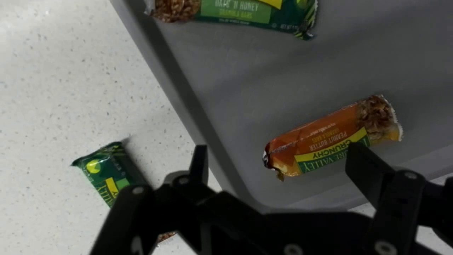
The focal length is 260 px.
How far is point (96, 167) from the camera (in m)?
0.25
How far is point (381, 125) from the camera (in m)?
0.23
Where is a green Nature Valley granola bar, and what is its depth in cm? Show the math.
Location: (287, 16)
Endpoints: (160, 20), (314, 20)
Span in the image = 314 − 160 = 154 px
Real span ≈ 12.5 cm
Depth = focal length × real span ÷ span in the image = 260 × 12.5 ÷ 154 = 21.1 cm
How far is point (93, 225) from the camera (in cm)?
31.1
